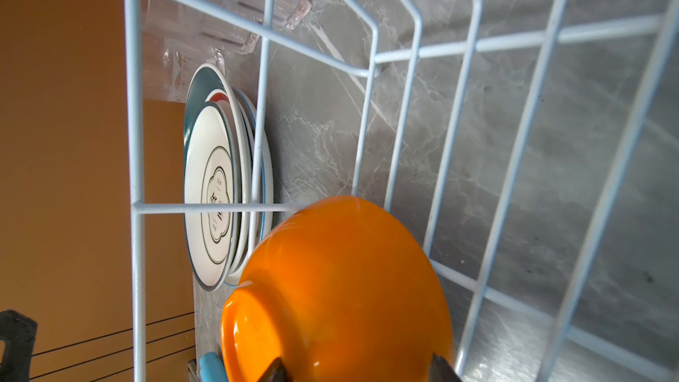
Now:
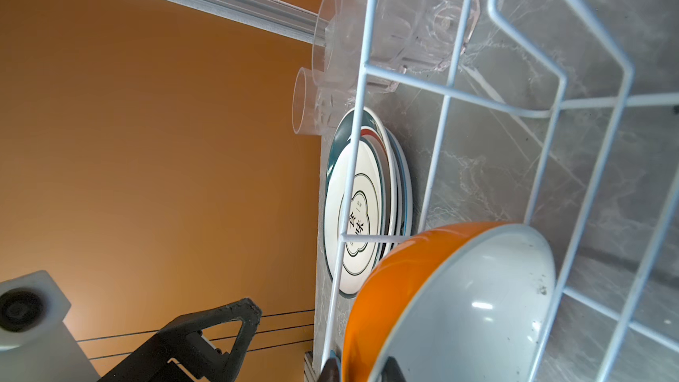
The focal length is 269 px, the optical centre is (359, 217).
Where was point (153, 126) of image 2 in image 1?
out of view
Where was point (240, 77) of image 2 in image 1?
[52, 19]
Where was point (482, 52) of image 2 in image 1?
[325, 9]
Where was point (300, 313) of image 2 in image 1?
[177, 318]
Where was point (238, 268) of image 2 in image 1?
[76, 275]
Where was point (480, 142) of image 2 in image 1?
[328, 106]
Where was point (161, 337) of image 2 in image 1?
moved
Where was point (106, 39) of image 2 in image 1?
out of view
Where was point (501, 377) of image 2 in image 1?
hidden
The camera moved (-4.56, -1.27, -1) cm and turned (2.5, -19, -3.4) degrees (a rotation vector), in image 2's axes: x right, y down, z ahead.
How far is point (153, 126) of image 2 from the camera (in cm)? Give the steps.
In image 1: out of view, so can't triangulate
Estimated depth ≈ 51.2 cm
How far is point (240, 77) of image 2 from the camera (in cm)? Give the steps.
In image 1: (52, 19)
Lens distortion: small, but non-square pixels can throw off triangulation
Estimated depth ≈ 56.7 cm
